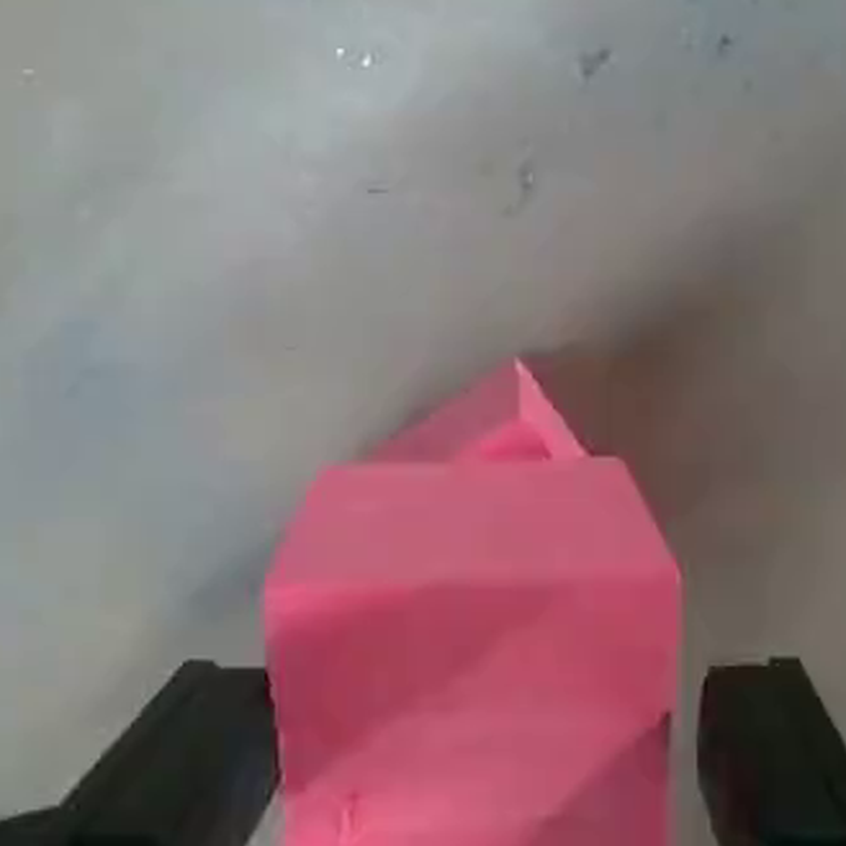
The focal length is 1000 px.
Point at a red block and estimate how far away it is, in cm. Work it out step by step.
Location: (469, 621)
Edges: (277, 704), (675, 677)
Apparent span = √((675 − 277)² + (704 − 677)²) = 399 px
Real span ≈ 5.7 cm
Distance from the camera = focal length × real span / apparent span = 1000 × 5.7 / 399 = 14.3 cm
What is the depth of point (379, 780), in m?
0.144
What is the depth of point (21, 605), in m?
0.268
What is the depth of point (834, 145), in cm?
25.2
